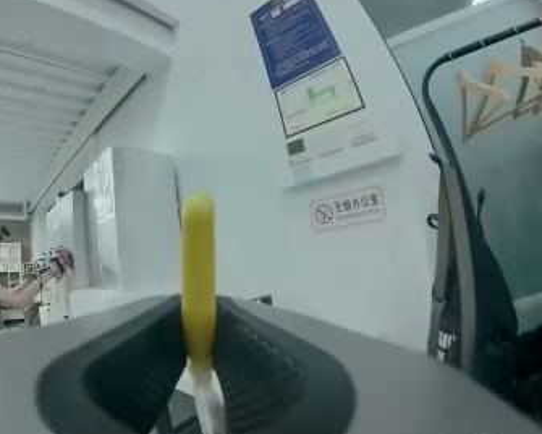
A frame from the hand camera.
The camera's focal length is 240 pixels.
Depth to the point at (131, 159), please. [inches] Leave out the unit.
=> 40.8
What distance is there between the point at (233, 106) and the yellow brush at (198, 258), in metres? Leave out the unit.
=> 1.116
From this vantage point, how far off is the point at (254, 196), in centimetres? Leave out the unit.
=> 102.7
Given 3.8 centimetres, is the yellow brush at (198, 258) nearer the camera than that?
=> No.
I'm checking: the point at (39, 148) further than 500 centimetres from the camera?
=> No.
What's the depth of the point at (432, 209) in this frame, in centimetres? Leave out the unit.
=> 70.5
